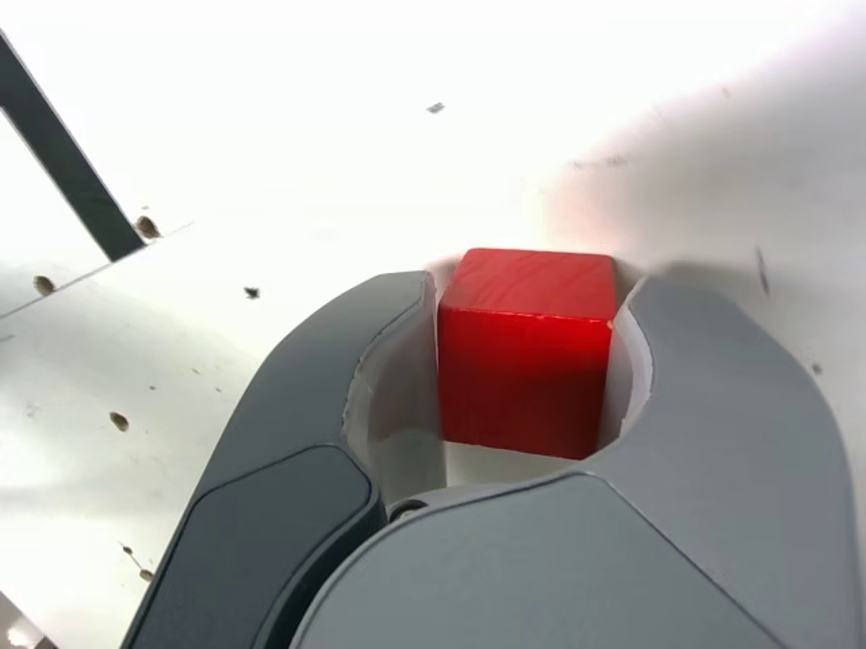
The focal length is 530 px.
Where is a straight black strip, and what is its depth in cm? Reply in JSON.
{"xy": [61, 162], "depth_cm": 17.9}
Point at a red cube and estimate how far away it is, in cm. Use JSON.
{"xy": [527, 346], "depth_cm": 12.0}
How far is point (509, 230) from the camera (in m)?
0.148
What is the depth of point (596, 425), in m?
0.124
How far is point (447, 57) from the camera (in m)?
0.132
